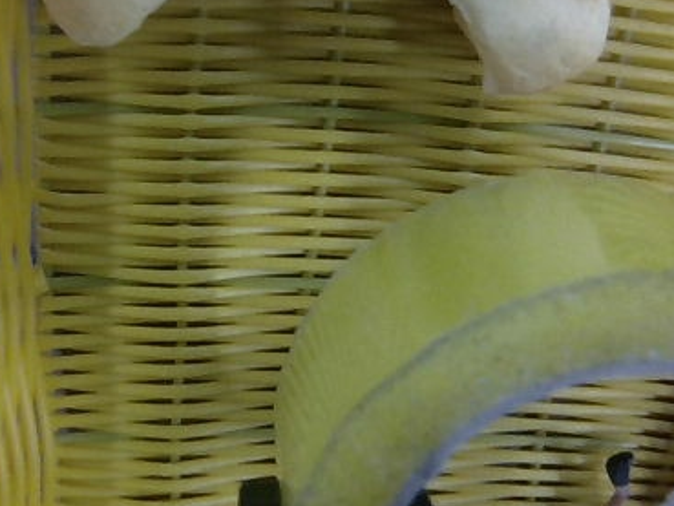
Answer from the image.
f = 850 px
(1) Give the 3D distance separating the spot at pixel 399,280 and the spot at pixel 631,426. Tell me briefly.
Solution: The distance from the spot at pixel 399,280 to the spot at pixel 631,426 is 13.8 centimeters.
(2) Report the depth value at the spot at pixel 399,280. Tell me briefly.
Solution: The distance from the camera to the spot at pixel 399,280 is 14.3 centimeters.
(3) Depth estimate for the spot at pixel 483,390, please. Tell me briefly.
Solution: Measured from the camera, the spot at pixel 483,390 is 12.2 centimeters away.
